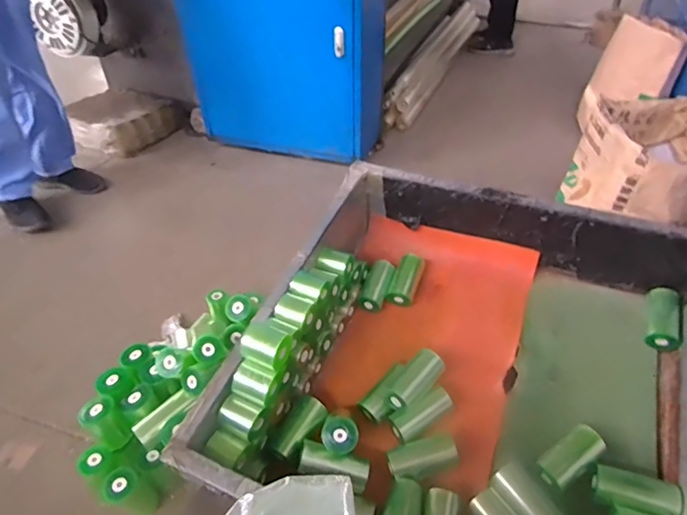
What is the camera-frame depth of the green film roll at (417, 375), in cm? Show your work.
Edge pixels: (439, 355), (391, 405)
True span parallel to the image plane ≈ 13.3 cm
Span in the image = √((439 − 391)² + (405 − 355)²) = 69 px
Focal length ≈ 480 px
Distance = focal length × true span ÷ span in the image = 480 × 13.3 ÷ 69 = 92.5 cm
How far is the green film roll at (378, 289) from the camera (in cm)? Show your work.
Edge pixels: (386, 260), (367, 310)
True span parallel to the image plane ≈ 12.9 cm
Span in the image = √((386 − 367)² + (310 − 260)²) = 53 px
Distance = focal length × true span ÷ span in the image = 480 × 12.9 ÷ 53 = 116.8 cm
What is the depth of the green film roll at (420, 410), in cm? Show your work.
Edge pixels: (393, 432), (450, 396)
True span parallel to the image plane ≈ 12.7 cm
Span in the image = √((450 − 393)² + (432 − 396)²) = 67 px
Distance = focal length × true span ÷ span in the image = 480 × 12.7 ÷ 67 = 91.0 cm
